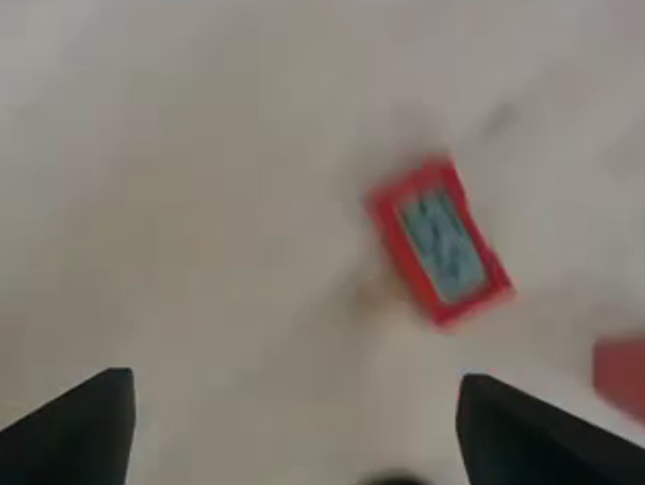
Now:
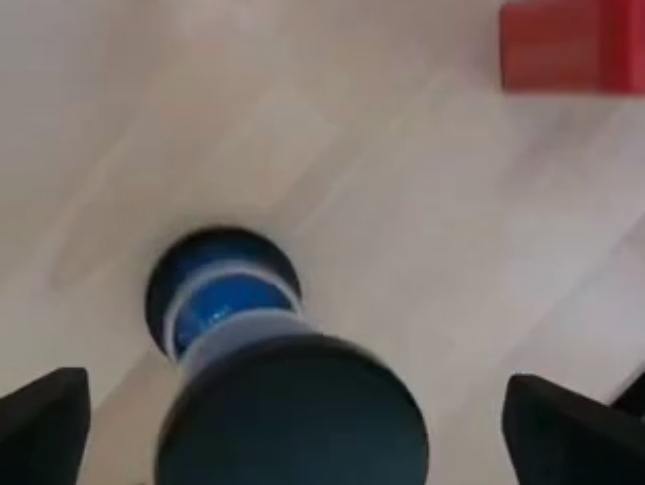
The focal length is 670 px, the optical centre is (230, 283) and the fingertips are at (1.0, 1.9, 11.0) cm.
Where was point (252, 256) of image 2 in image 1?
out of view
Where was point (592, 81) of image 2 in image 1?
out of view
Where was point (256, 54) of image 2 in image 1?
[432, 374]
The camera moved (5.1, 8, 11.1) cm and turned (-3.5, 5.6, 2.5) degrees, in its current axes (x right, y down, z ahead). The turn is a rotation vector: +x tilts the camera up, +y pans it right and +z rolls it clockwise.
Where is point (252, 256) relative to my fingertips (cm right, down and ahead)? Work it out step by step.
Match in image 1: out of view, so can't triangulate
Estimated depth ≈ 19.2 cm
Right of the camera = (x − centre x) × depth / focal length = (252 − 230) × 19.2 / 670 = 0.6 cm
Down from the camera = (y − centre y) × depth / focal length = (256 − 283) × 19.2 / 670 = -0.8 cm
From the fingertips = (right, down, depth) − fingertips = (0.6, -0.8, 19.2) − (1.0, 1.9, 11.0) = (-0.4, -2.7, 8.2) cm
Between the fingers? no
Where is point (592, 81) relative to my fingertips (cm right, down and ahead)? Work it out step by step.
Match in image 1: out of view, so can't triangulate
Estimated depth ≈ 15.6 cm
Right of the camera = (x − centre x) × depth / focal length = (592 − 230) × 15.6 / 670 = 8.4 cm
Down from the camera = (y − centre y) × depth / focal length = (81 − 283) × 15.6 / 670 = -4.7 cm
From the fingertips = (right, down, depth) − fingertips = (8.4, -4.7, 15.6) − (1.0, 1.9, 11.0) = (7.4, -6.6, 4.6) cm
Between the fingers? no
